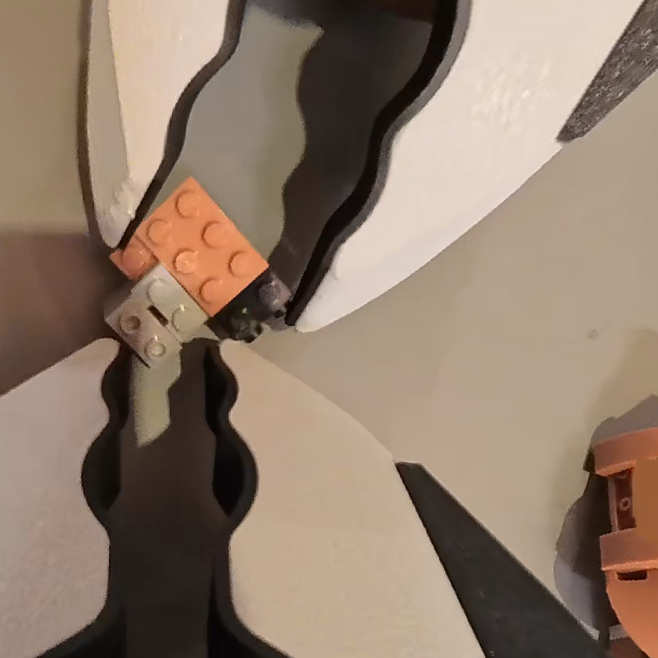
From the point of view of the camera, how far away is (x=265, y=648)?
0.067m

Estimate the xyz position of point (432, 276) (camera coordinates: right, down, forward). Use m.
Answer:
(0.023, -0.012, 0.174)

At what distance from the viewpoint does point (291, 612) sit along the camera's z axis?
0.072 metres

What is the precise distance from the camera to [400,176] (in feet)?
0.402

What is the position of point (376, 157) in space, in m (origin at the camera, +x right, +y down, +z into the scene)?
(0.007, -0.029, 0.123)

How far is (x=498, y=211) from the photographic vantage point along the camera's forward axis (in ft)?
0.605

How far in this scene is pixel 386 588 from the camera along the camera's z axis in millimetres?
78

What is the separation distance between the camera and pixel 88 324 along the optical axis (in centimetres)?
14.2

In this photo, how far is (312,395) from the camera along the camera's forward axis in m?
0.113

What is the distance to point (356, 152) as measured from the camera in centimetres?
17.4

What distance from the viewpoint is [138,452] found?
139 millimetres

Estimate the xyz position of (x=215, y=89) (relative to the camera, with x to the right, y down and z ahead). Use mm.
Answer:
(-29, -57, 165)
